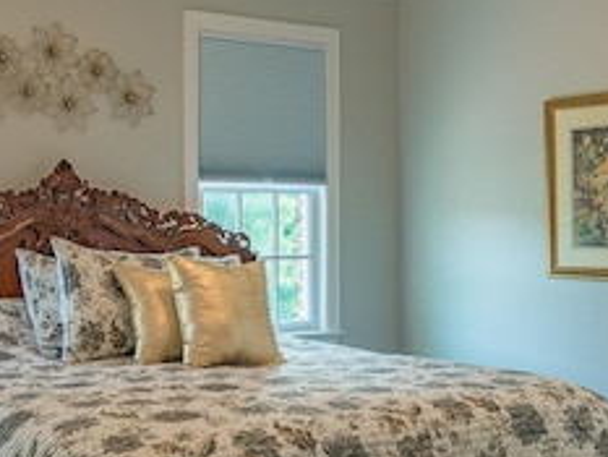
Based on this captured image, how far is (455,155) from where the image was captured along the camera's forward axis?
5.05 meters

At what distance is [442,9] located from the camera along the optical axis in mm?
5102

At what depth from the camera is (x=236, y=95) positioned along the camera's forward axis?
182 inches

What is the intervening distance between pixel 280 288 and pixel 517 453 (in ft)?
8.34

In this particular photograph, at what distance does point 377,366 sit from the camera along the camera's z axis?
3049 mm

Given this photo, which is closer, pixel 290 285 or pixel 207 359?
pixel 207 359

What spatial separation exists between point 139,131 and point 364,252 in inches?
59.6

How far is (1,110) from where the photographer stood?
3.81 metres

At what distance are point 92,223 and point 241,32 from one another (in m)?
1.32

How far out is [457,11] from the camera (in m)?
5.02

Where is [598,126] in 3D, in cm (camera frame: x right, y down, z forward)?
(127, -45, 442)

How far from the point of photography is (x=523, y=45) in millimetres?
4716

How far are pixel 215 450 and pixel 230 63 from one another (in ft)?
9.56

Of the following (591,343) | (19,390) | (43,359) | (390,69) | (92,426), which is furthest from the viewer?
(390,69)

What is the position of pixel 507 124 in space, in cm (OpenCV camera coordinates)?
(96, -51, 480)

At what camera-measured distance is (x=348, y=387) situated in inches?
104

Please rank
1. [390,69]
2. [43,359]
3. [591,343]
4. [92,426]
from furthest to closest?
[390,69]
[591,343]
[43,359]
[92,426]

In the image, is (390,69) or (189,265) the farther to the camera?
(390,69)

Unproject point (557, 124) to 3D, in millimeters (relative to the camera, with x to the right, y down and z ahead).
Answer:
(1133, -485, 4575)

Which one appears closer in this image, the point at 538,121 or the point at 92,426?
the point at 92,426

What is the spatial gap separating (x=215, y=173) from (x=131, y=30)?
0.81 m

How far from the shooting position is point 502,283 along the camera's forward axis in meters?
4.83

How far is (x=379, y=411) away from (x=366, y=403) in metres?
0.07
